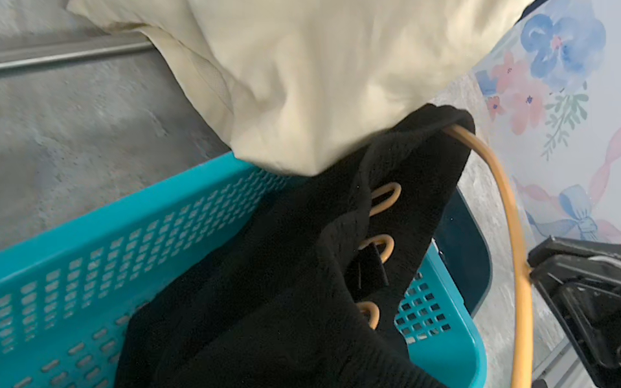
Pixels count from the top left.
(1) distance from camera to the point at x=605, y=61 (cm)?
Solution: 64.5 cm.
(2) farther from camera: the point at x=111, y=336 or the point at x=482, y=48?
Solution: The point at x=111, y=336, it's more distant.
(3) Estimate the camera's range to the point at x=284, y=13. (Unit: cm)
Solution: Looks like 29.0 cm.
(4) What's the distance to the point at x=238, y=8 from the camera position (cm)?
Solution: About 30.2 cm.
(5) I'd like to know the distance between the point at x=590, y=204 and the point at x=111, y=336. (Unit: cm)
Solution: Estimated: 72.2 cm.
(6) what depth is the point at x=590, y=204 at
(Unit: cm)
Solution: 68.4 cm, roughly.
(7) In this image, is the point at x=585, y=276 over 10 cm away from the camera? Return a boolean.
Solution: True
(8) Between the point at x=605, y=61 and the point at x=482, y=48, how far is it (cm)?
Solution: Estimated: 59.2 cm.
